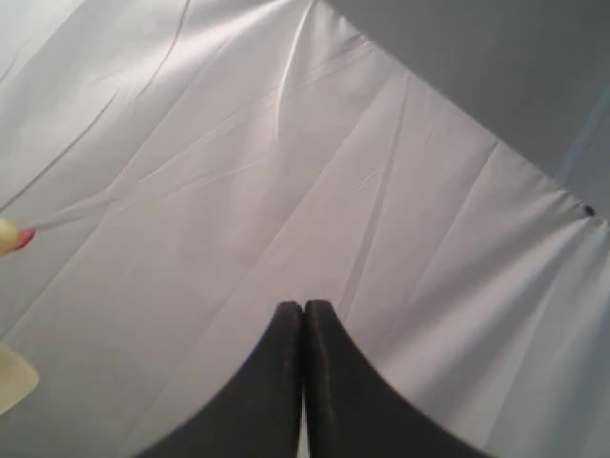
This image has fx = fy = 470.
Given the spot at pixel x=81, y=145 and the spot at pixel x=525, y=296, return the one closer to the camera.
Answer: spot at pixel x=81, y=145
How far do you reckon the spot at pixel x=532, y=89 is from the spot at pixel x=86, y=392? Measure in centimeters. Round it. Digits only.
Answer: 116
How far is the spot at pixel x=364, y=253 from the spot at pixel x=358, y=16? Measure in centimeters. Round it. Digits only.
Answer: 55
Which is nearer to the camera, would you say: the spot at pixel x=86, y=392 or the spot at pixel x=532, y=89?
Answer: spot at pixel x=86, y=392
Figure out whether the spot at pixel x=364, y=253 or the spot at pixel x=358, y=16 is nearer the camera.
Answer: spot at pixel x=364, y=253
